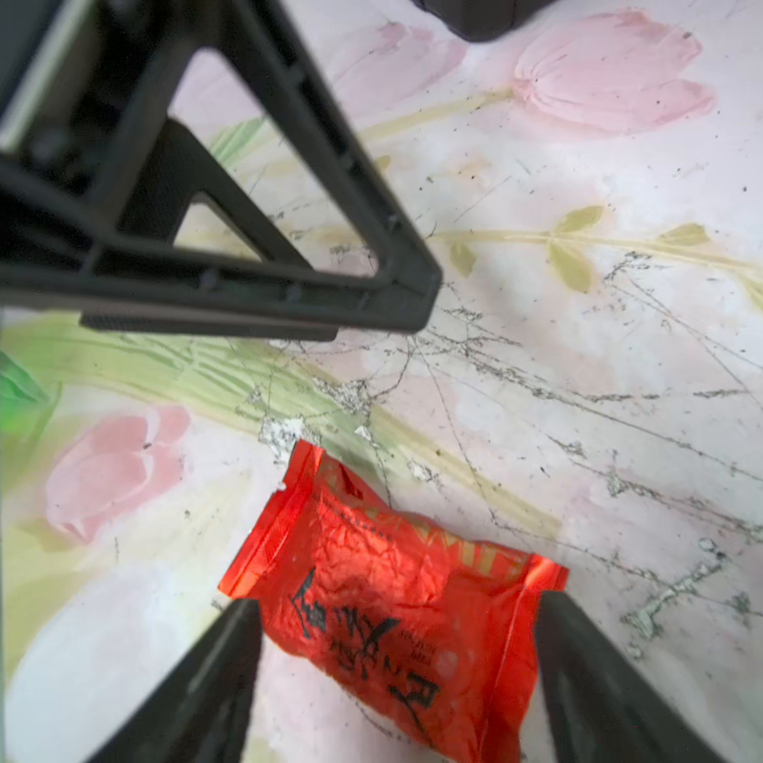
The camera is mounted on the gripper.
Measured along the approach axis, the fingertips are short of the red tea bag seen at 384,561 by 23 mm.
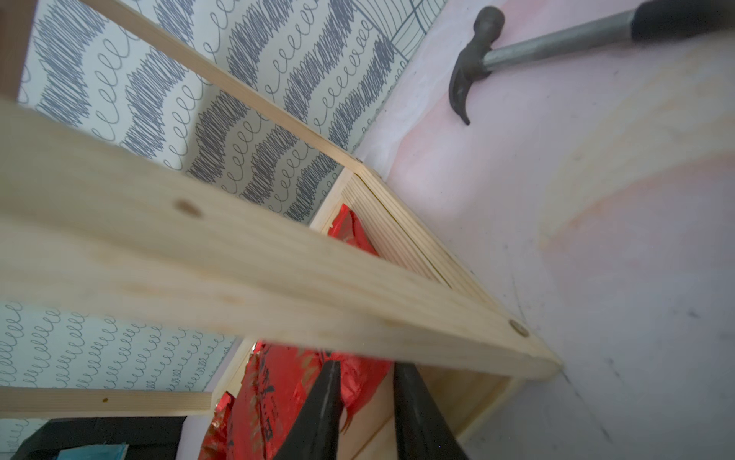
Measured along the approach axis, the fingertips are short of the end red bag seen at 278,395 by 19 mm.
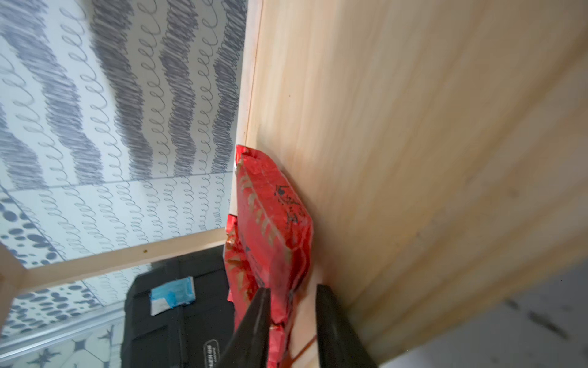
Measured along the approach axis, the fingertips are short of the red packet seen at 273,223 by 8 mm.
